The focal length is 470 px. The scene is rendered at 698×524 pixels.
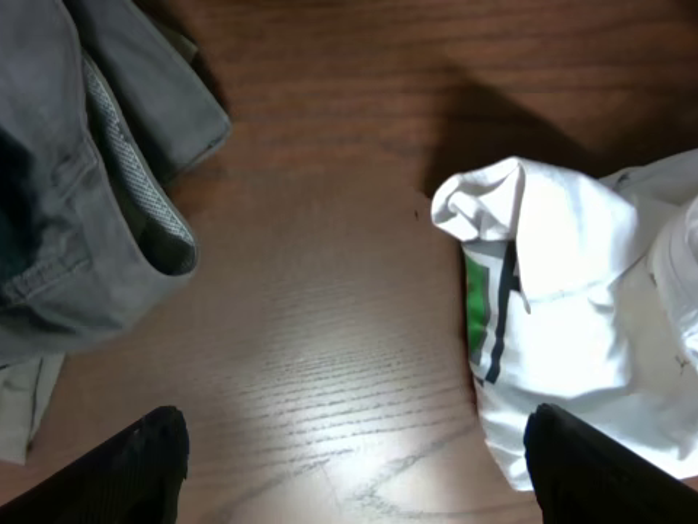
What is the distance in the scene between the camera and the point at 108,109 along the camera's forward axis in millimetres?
201

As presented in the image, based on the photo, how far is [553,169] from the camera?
8.80 inches

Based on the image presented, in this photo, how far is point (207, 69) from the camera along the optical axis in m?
0.261

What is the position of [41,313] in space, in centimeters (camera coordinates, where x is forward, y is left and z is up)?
(22.5, 14.5, -2.4)

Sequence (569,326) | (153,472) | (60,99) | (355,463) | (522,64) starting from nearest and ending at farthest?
(153,472)
(60,99)
(569,326)
(522,64)
(355,463)

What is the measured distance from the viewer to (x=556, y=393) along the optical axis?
27.0cm

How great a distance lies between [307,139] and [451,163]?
0.290 feet

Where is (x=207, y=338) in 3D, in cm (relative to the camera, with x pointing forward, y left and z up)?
(28.6, 8.5, -4.6)

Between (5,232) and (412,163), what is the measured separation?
0.674ft

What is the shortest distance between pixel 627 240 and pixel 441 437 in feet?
0.562

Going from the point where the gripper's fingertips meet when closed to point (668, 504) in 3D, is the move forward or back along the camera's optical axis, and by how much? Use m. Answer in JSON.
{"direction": "back", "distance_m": 0.039}

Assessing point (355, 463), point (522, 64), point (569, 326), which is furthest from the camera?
point (355, 463)

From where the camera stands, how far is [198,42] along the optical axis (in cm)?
25.8

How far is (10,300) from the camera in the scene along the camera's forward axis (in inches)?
8.74

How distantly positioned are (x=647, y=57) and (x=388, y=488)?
0.329 meters

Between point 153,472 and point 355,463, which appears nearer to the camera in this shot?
point 153,472

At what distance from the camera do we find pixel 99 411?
28.5 cm

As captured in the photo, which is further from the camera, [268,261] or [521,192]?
[268,261]

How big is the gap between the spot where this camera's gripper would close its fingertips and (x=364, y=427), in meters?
0.227

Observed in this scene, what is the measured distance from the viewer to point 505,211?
0.746ft

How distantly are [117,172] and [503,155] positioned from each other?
0.711 feet

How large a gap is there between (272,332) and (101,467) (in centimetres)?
22.4

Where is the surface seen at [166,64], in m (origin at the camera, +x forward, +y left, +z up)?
(0.222, 0.085, 0.093)

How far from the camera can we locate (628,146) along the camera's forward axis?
0.991 ft

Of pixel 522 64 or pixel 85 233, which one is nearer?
pixel 85 233

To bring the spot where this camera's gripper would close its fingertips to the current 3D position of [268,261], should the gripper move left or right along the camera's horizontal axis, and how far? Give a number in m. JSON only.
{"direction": "left", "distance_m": 0.049}

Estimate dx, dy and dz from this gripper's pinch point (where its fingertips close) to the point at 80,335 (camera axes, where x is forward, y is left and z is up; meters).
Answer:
(0.132, 0.129, -0.001)
